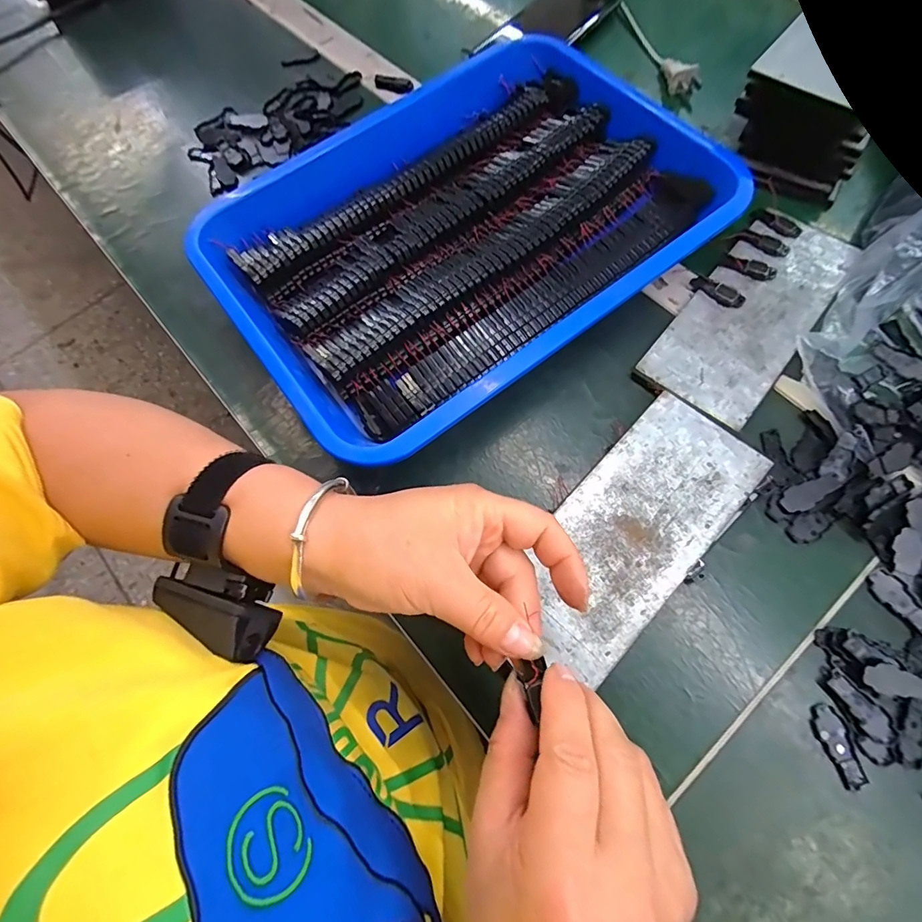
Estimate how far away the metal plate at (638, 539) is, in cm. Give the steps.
Opposite edges: (730, 433), (547, 660)
Physical span: about 17.9 cm
Apparent span = sqrt((730 - 547)^2 + (660 - 433)^2) = 292 px
Focal length: about 460 px
Distance from the camera = focal length * physical span / apparent span = 460 * 17.9 / 292 = 28.2 cm
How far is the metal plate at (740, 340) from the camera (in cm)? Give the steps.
Opposite edges: (813, 227), (687, 402)
Physical span: about 15.9 cm
Apparent span = sqrt((813 - 687)^2 + (402 - 227)^2) = 216 px
Distance from the camera = focal length * physical span / apparent span = 460 * 15.9 / 216 = 33.9 cm
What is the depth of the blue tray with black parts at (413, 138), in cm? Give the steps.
Opposite edges: (296, 416), (698, 130)
Physical span: about 38.1 cm
Apparent span = sqrt((698 - 296)^2 + (416 - 130)^2) = 493 px
Distance from the camera = focal length * physical span / apparent span = 460 * 38.1 / 493 = 35.5 cm
